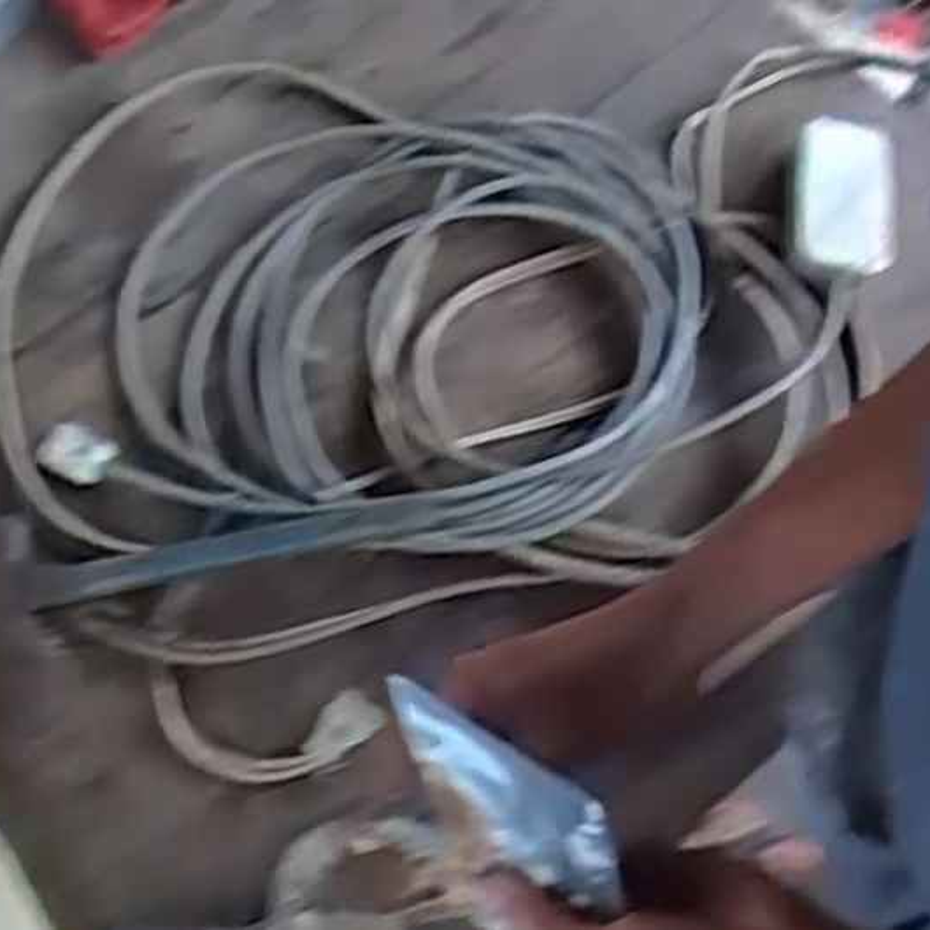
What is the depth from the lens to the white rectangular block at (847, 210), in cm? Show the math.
Opposite edges: (827, 116), (827, 282)
True size across the view ≈ 10.8 cm
Size in the image = 282 - 116 = 166 px
Focal length ≈ 1290 px
Depth = focal length · true size / size in the image = 1290 · 10.8 / 166 = 83.9 cm
